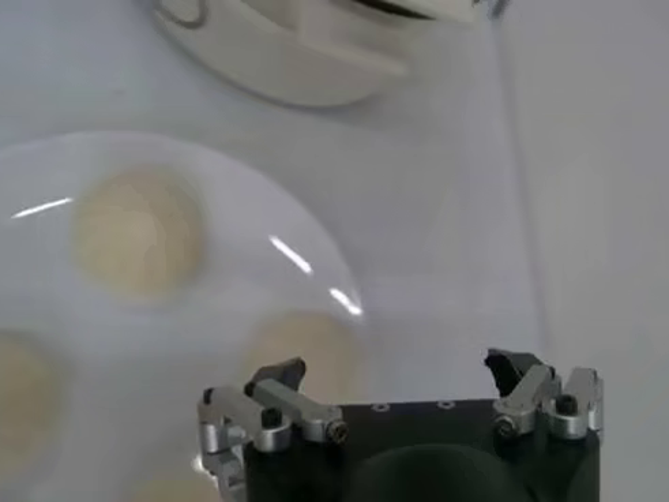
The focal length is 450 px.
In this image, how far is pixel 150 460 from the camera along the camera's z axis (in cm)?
29.6

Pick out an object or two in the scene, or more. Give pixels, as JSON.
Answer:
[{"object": "baozi", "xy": [300, 349]}]

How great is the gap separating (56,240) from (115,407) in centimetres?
11.1

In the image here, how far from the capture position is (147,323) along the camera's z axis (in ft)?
1.034

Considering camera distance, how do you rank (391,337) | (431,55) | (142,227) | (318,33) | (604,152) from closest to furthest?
(318,33) → (142,227) → (391,337) → (604,152) → (431,55)

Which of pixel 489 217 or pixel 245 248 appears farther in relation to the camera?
pixel 489 217

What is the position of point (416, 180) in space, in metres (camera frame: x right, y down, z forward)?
(0.088, -0.075, 0.475)

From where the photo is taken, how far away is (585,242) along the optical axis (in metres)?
0.468

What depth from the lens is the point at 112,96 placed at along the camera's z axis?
1.145ft

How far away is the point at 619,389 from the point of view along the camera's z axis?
1.380 ft

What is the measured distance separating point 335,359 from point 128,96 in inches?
10.19

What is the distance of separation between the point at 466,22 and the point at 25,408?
0.344m

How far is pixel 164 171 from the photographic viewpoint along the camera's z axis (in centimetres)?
33.1

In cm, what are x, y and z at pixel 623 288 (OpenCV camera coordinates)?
(29.1, 3.8, 42.5)

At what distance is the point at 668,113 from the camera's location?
1.312 feet

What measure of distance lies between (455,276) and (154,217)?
295mm

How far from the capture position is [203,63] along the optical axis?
1.266 ft

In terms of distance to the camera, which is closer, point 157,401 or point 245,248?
point 157,401
